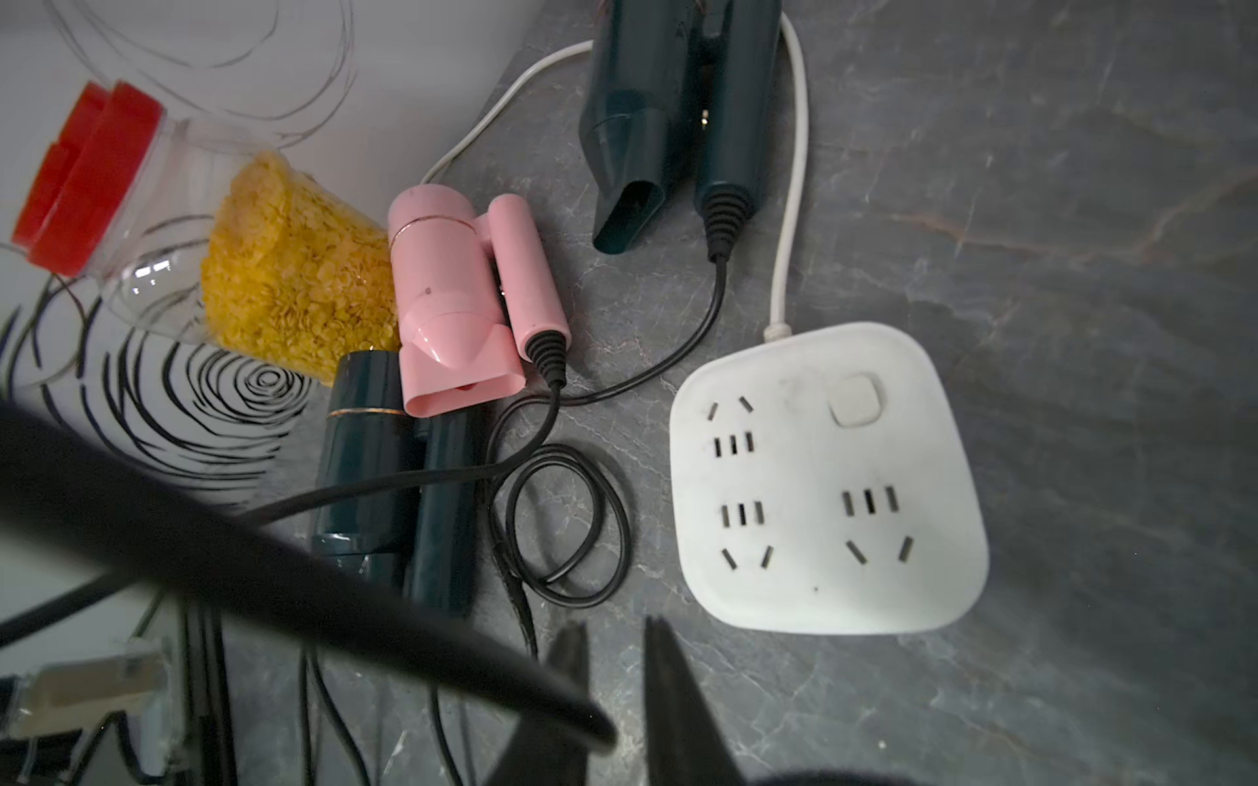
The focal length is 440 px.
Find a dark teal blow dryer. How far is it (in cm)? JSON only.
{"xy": [652, 112], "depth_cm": 21.4}
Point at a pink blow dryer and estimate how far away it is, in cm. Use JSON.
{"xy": [460, 353], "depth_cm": 25.9}
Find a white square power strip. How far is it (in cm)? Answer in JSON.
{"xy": [827, 517], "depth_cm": 14.7}
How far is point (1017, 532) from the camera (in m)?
0.143
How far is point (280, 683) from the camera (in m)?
0.341
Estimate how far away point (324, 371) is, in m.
0.341
